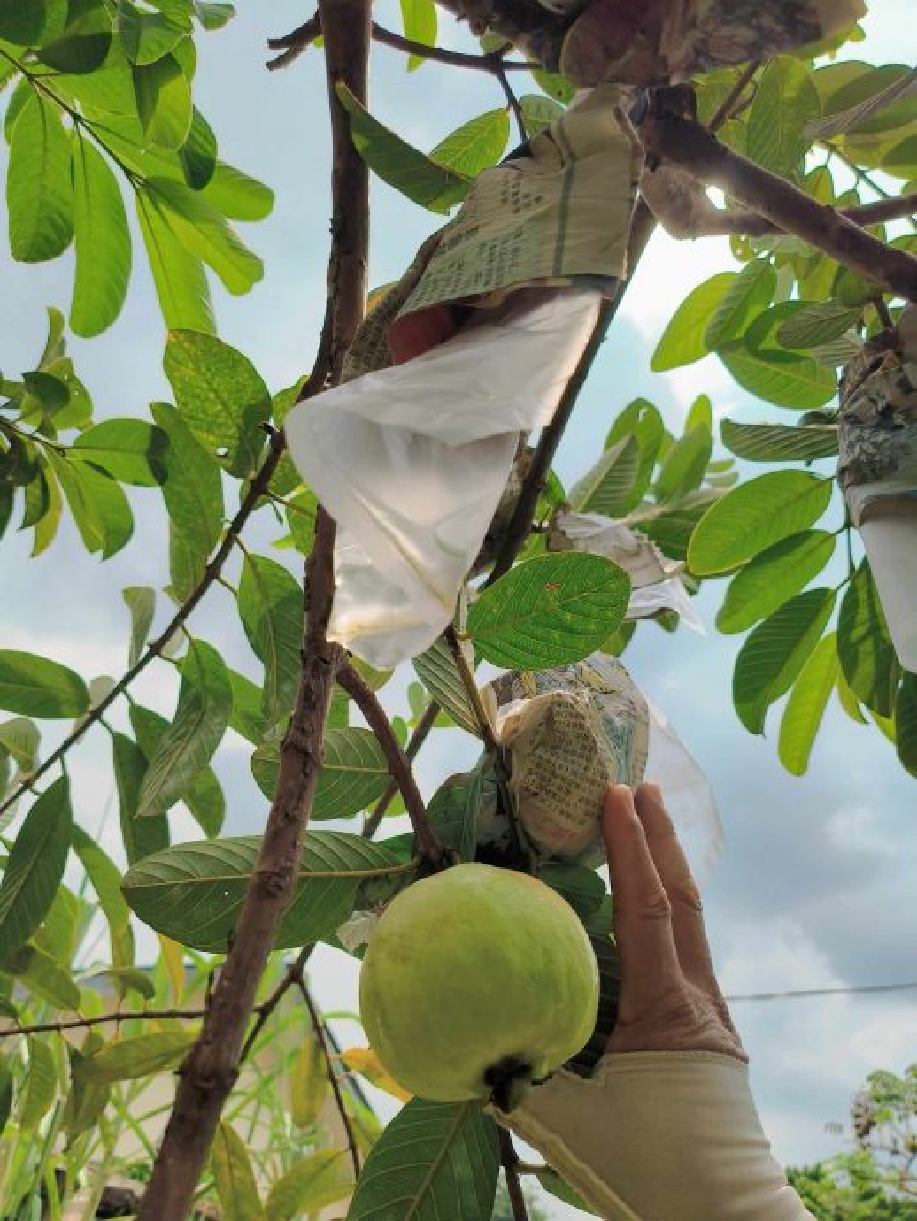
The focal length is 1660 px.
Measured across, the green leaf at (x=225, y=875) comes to 4.9 centimeters.
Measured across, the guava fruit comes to 9.1 centimeters.
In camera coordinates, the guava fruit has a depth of 60.6 centimeters.
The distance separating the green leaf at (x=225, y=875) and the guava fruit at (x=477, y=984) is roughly 15.9 centimeters.
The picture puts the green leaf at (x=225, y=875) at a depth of 72.1 centimeters.
